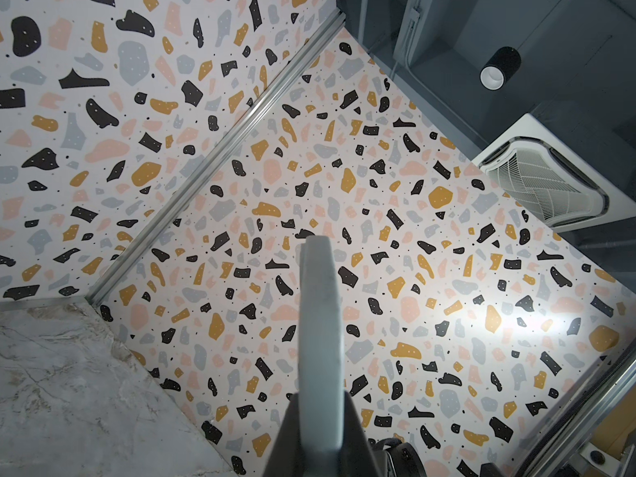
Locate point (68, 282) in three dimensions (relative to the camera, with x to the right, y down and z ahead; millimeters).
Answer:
(-568, 96, 620)

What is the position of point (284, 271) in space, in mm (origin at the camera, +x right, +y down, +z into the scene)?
(-90, 86, 727)

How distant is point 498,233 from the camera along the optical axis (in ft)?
2.412

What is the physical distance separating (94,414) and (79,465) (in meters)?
0.086

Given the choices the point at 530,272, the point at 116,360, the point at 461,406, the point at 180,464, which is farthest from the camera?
the point at 530,272

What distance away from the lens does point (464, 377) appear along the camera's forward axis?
674mm

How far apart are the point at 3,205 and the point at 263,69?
54.7 cm

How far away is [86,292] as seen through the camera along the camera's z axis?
688 mm

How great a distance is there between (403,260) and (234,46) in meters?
0.596

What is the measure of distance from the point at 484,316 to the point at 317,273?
77.7 cm

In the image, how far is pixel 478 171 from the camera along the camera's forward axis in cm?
76.4

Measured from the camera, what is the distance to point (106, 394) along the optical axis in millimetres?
509

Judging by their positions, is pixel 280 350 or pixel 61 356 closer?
pixel 61 356

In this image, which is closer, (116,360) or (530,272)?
(116,360)

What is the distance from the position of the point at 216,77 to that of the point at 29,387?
60.9 centimetres

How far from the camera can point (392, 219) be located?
0.746 meters

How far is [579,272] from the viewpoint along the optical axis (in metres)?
0.699

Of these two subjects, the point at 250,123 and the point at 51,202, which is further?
the point at 250,123

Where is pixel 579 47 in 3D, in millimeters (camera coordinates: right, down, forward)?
(1896, -1289, 2085)

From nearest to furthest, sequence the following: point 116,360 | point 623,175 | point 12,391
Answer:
1. point 12,391
2. point 116,360
3. point 623,175

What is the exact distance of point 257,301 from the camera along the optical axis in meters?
0.716

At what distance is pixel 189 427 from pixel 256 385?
165mm

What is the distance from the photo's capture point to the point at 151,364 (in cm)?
69.5
